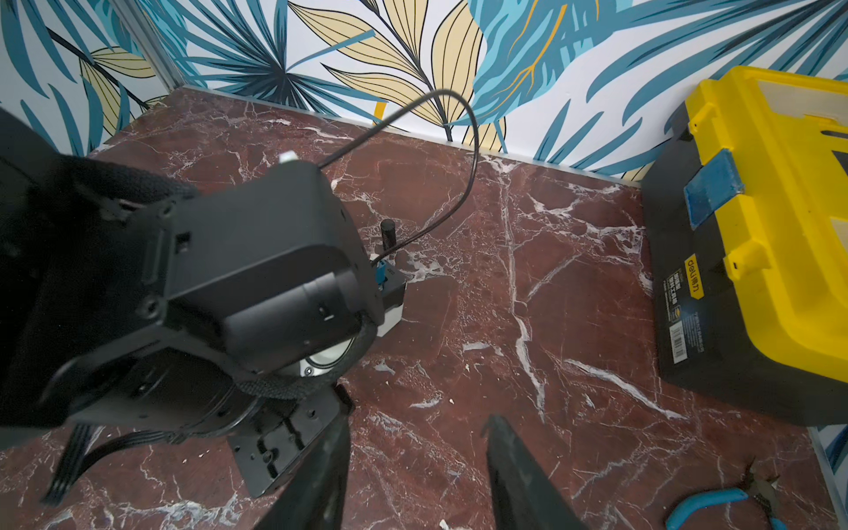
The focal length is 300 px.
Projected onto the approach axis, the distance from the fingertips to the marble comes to 0.23 m.
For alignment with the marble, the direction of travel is right.
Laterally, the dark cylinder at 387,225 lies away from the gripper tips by 0.04 m to the left.
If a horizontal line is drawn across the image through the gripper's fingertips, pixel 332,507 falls below it.
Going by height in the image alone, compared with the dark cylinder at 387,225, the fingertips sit lower.
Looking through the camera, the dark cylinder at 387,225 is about 0.41 m away.
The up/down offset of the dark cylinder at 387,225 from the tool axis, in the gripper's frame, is 0.05 m down.
